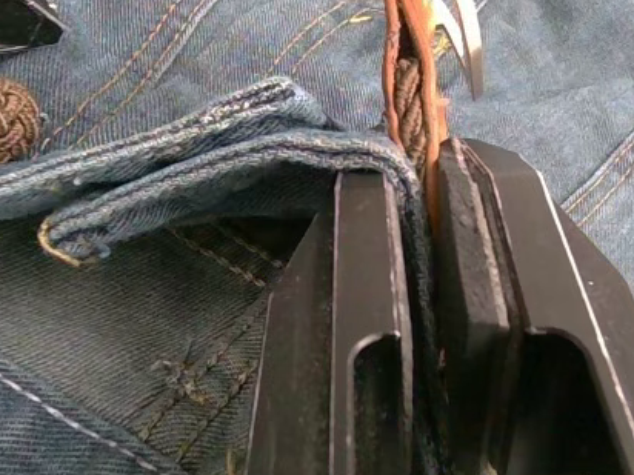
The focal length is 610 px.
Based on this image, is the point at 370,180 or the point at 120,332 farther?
the point at 120,332

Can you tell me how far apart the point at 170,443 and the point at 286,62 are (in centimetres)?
11.8

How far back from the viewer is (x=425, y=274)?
75 millimetres

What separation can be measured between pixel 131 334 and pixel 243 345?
0.063ft

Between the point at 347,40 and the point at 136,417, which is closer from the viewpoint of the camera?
the point at 136,417

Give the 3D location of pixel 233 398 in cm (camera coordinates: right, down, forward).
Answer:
(-1.4, 2.7, 10.6)

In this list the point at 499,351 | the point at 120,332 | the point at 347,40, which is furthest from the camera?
the point at 347,40

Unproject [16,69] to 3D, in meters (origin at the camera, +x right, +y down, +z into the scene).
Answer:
(-0.075, -0.042, 0.153)

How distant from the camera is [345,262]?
6.6cm

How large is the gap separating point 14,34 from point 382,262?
124mm

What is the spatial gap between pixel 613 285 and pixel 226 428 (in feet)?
0.22

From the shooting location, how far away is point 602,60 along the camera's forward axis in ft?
0.67

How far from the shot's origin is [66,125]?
0.15 meters

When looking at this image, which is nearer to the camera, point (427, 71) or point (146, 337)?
point (427, 71)

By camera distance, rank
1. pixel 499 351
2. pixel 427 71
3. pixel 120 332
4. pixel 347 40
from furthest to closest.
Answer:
pixel 347 40
pixel 120 332
pixel 427 71
pixel 499 351

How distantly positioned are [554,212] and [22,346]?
87 millimetres

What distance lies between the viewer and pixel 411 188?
78mm

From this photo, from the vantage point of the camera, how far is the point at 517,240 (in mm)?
66

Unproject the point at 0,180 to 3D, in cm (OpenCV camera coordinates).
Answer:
(-5.1, -0.9, 10.2)

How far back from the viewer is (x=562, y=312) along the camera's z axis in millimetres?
59

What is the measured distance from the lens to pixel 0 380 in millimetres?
103

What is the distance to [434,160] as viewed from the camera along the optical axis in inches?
3.19
